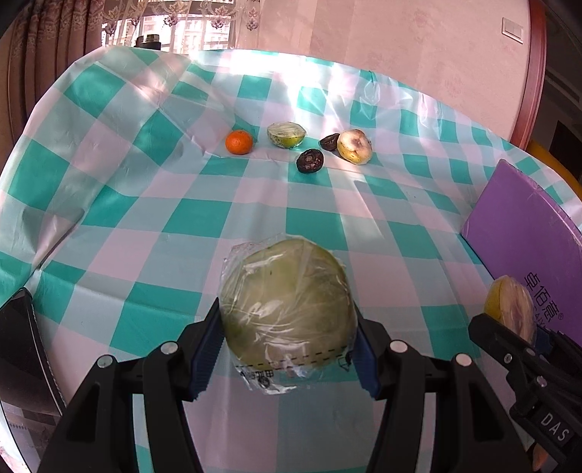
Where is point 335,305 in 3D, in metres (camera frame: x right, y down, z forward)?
(0.017, 0.027, 0.088)

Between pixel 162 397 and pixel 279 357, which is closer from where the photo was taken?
pixel 162 397

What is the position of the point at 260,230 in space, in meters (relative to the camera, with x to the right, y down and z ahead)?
(-0.027, -0.005, 0.209)

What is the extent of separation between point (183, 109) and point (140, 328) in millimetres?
263

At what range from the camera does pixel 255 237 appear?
0.659 feet

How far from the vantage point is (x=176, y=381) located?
0.058m

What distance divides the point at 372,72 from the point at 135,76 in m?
0.434

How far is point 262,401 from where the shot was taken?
104 millimetres

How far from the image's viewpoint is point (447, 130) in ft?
1.362

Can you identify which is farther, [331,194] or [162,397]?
[331,194]

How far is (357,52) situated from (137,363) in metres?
1.171

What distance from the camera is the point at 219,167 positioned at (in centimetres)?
29.2

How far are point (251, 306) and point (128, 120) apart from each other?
24.7 cm

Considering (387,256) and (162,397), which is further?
(387,256)

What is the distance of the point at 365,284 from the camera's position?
0.177 metres

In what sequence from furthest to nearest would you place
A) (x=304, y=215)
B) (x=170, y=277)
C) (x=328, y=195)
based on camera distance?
(x=328, y=195) → (x=304, y=215) → (x=170, y=277)

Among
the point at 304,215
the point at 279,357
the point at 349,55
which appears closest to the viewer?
the point at 279,357

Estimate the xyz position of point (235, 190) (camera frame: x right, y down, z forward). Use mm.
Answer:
(-62, -52, 255)

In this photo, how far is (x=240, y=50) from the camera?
356 mm

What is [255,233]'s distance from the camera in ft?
0.672

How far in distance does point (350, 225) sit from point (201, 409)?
0.676 feet

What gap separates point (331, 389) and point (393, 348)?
0.065m

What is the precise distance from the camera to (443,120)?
40.9 centimetres
